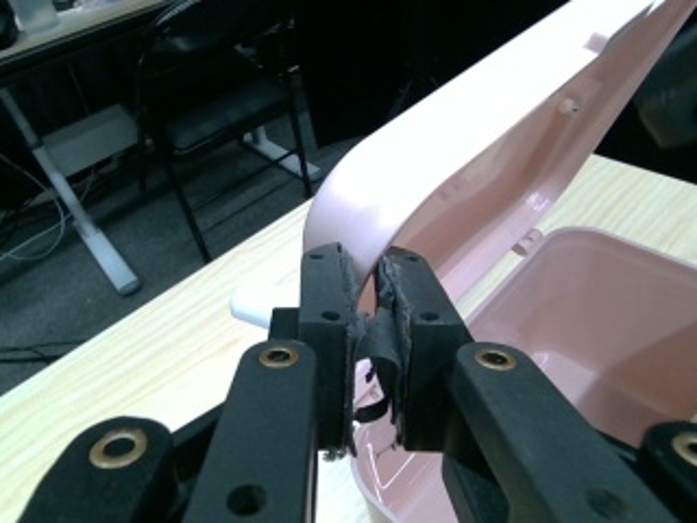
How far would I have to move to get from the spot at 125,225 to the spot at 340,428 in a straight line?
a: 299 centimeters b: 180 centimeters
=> b: 180 centimeters
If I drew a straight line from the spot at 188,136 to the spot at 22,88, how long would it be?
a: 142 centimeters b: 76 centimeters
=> b: 76 centimeters
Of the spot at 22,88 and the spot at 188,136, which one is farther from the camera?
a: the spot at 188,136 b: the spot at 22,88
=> b: the spot at 22,88
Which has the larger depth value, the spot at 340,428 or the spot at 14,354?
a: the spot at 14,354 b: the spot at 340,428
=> a: the spot at 14,354
